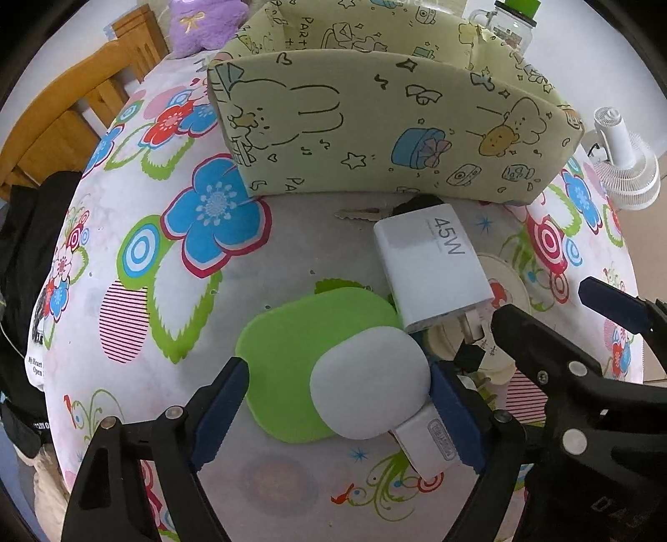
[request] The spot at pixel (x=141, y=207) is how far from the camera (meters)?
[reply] roughly 0.149m
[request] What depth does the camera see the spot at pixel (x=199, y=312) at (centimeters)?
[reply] roughly 13.3cm
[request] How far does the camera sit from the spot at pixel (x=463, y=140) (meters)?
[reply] roughly 0.097m
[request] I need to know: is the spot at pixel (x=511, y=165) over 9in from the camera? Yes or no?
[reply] no
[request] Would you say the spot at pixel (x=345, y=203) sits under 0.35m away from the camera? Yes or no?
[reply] yes
